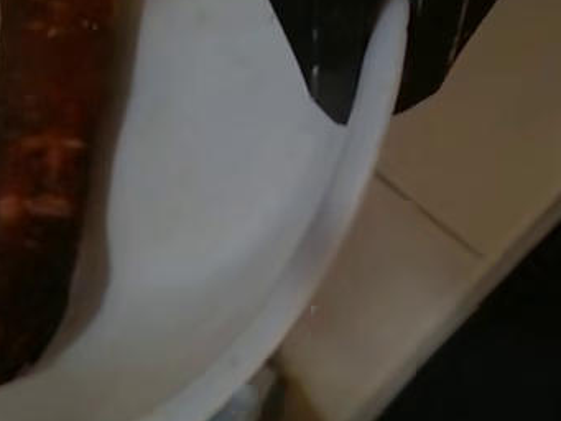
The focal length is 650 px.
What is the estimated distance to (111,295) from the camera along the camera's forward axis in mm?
140

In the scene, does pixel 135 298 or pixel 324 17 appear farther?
pixel 135 298

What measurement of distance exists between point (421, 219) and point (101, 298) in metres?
0.608

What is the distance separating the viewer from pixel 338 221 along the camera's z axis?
3.16 inches

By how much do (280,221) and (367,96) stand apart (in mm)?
43

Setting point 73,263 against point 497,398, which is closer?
point 73,263

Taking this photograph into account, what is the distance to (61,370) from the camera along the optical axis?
133mm

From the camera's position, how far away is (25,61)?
0.142 metres

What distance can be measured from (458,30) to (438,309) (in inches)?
27.44

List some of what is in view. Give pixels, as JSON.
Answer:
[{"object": "white plate", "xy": [194, 323]}]

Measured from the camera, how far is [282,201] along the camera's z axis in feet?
0.386

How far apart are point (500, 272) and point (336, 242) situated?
2.238 feet

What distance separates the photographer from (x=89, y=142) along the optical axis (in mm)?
144

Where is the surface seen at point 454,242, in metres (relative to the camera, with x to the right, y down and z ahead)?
(0.194, 0.035, 0.717)

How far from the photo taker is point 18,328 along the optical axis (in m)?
0.139

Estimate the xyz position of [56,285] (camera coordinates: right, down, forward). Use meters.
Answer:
(-0.047, 0.016, 0.141)

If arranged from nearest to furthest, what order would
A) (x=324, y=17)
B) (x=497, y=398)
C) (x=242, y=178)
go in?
(x=324, y=17) → (x=242, y=178) → (x=497, y=398)

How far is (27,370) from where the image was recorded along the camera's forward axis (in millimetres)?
138
